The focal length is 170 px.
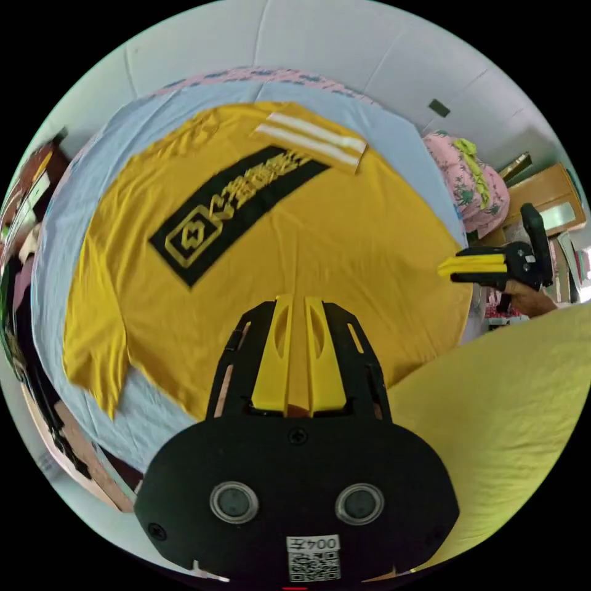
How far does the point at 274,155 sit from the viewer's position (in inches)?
9.78

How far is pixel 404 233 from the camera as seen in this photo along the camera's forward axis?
28.4 centimetres

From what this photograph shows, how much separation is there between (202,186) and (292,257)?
19.1 centimetres

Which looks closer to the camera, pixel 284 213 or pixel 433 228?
pixel 284 213

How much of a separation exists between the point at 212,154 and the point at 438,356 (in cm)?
59.8

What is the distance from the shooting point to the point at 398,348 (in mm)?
259

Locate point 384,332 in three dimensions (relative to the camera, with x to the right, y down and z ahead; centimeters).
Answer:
(14.1, 5.1, 25.5)

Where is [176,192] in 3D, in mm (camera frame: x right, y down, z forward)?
(-195, -175, 208)

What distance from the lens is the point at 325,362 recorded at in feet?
0.249

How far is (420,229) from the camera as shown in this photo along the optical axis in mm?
295

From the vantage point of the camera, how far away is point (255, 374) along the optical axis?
0.229 feet

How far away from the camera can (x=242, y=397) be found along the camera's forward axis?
0.203 feet

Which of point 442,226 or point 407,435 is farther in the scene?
point 442,226

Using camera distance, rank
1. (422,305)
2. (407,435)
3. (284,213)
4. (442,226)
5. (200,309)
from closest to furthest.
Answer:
(407,435) < (200,309) < (284,213) < (422,305) < (442,226)

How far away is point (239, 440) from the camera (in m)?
0.043

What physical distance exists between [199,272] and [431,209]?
514 mm

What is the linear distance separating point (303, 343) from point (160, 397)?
0.232 meters

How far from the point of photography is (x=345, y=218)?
0.261 metres

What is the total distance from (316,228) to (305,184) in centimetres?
8.7

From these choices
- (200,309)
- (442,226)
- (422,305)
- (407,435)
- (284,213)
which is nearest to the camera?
(407,435)

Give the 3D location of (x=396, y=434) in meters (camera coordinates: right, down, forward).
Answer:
(0.035, 0.046, 0.044)

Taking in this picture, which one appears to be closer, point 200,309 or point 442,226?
point 200,309

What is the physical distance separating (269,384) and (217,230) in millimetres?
228
